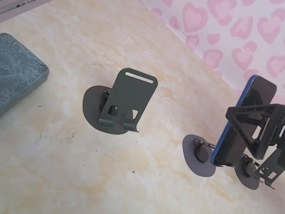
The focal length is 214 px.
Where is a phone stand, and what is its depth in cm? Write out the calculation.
Position in the image: (196, 166)
Edge pixels: (198, 136), (199, 176)
Span in the image = √((199 − 198)² + (176 − 136)²) = 40 px
Physical span ≈ 7.3 cm
Depth = focal length × physical span / span in the image = 214 × 7.3 / 40 = 39.1 cm
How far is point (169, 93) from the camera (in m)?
0.459
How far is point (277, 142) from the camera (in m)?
0.254
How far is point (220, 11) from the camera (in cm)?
57.2
